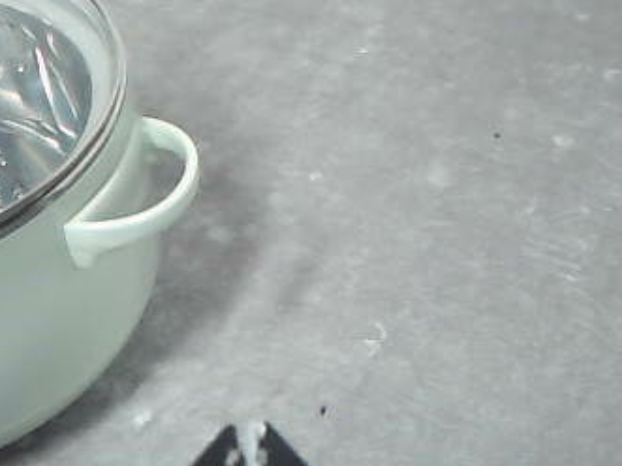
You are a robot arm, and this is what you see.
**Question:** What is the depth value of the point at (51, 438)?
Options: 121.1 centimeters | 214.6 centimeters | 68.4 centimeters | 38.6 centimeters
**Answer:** 38.6 centimeters

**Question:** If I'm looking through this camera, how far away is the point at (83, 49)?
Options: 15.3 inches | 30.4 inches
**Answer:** 15.3 inches

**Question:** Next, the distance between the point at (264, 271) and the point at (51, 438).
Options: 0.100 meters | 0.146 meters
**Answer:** 0.146 meters

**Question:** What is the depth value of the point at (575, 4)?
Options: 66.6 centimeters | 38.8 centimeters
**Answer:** 66.6 centimeters

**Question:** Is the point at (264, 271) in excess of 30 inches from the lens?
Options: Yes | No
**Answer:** No

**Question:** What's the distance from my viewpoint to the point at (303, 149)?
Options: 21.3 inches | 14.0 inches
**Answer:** 21.3 inches

